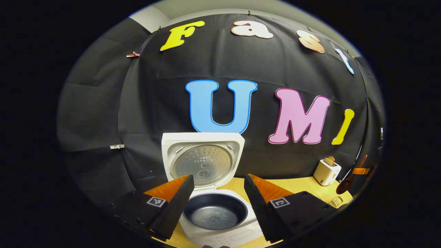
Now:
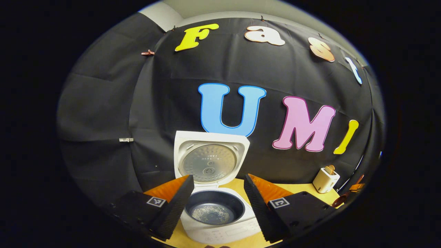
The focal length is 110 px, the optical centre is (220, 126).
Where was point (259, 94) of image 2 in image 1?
[250, 88]
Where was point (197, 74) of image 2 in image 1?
[184, 72]
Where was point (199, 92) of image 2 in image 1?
[187, 90]
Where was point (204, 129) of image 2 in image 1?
[195, 129]
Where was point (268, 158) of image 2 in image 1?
[265, 154]
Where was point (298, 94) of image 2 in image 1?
[290, 86]
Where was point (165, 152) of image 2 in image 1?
[158, 156]
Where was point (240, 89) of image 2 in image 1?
[230, 83]
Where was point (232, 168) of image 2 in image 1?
[228, 169]
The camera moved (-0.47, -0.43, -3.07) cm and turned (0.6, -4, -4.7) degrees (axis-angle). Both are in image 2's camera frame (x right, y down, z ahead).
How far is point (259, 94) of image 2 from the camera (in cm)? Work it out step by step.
In image 1: (250, 88)
Lens distortion: too large to triangulate
Depth ~ 47.2 cm
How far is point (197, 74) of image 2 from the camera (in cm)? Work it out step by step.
In image 1: (184, 72)
Lens distortion: too large to triangulate
Depth ~ 53.3 cm
